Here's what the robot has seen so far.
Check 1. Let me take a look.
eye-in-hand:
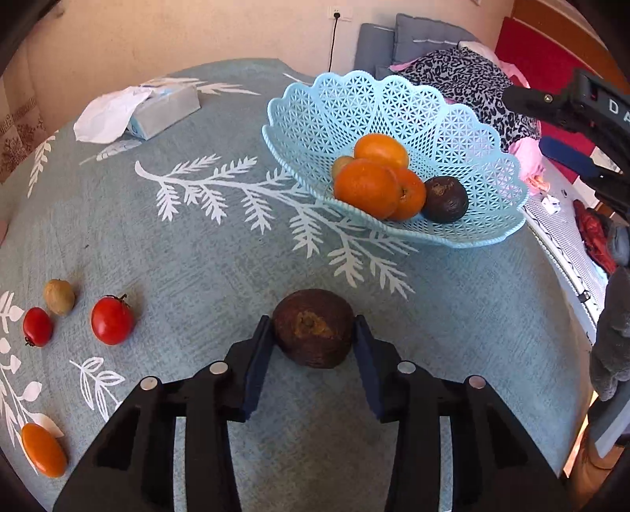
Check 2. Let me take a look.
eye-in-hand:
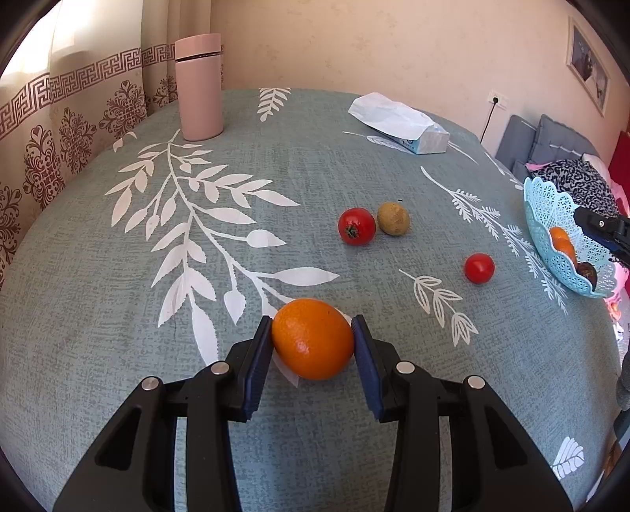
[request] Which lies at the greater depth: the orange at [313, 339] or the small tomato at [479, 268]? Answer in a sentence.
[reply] I think the small tomato.
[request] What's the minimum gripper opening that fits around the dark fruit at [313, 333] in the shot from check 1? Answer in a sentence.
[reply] It's about 0.038 m across.
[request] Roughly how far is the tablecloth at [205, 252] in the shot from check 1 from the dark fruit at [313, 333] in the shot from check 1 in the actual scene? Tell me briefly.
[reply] Looks like 0.089 m.
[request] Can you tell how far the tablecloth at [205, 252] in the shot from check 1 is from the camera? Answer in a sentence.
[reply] Its depth is about 0.145 m.
